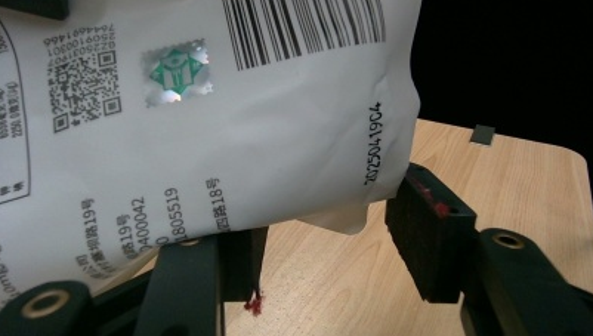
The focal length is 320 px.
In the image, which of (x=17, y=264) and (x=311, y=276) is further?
(x=311, y=276)

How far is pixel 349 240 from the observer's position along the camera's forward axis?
9.42 inches

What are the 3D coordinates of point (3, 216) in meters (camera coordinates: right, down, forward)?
(-0.049, 0.008, 0.054)

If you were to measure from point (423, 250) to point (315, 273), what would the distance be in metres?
0.153

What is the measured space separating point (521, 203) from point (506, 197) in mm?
11

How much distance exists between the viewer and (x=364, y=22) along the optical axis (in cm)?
6.0

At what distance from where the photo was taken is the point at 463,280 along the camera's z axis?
6.8 centimetres

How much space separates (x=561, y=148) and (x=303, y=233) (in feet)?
0.941

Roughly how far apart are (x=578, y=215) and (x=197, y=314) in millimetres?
313

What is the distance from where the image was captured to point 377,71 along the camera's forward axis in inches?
2.44

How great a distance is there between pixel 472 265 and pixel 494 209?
23.0 cm

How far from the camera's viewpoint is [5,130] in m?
0.057

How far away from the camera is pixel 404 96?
6.7 cm

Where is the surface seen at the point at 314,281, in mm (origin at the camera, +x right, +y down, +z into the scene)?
(12, 75, 210)

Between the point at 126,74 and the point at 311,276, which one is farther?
the point at 311,276

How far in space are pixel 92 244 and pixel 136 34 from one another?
0.039 metres

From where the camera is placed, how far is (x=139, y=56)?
0.192 ft

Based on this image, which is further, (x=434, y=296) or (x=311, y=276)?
(x=311, y=276)

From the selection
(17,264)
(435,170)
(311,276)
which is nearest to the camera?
(17,264)

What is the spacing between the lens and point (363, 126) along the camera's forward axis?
6.3 centimetres

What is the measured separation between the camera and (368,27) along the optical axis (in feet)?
0.197

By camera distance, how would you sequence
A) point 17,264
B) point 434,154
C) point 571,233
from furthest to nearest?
1. point 434,154
2. point 571,233
3. point 17,264

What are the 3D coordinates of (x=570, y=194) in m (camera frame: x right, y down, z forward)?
(0.232, 0.023, 0.269)
